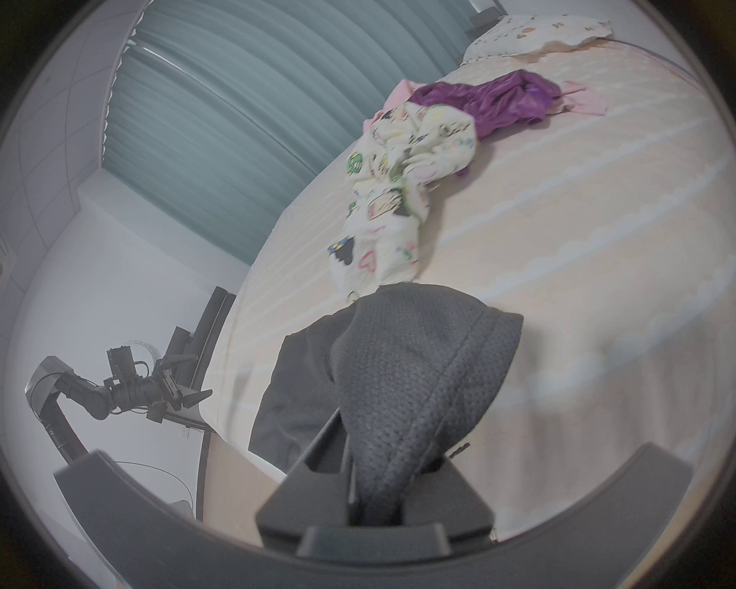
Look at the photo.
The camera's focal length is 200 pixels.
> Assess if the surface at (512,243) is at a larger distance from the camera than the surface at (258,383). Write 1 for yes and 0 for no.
0
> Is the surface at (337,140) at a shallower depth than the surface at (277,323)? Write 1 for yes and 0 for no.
0
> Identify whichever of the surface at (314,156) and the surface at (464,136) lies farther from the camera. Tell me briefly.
the surface at (314,156)
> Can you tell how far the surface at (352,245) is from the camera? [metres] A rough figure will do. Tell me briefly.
Somewhere near 0.20 metres.
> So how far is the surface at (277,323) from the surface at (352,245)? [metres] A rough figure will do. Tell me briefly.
Just about 0.28 metres.
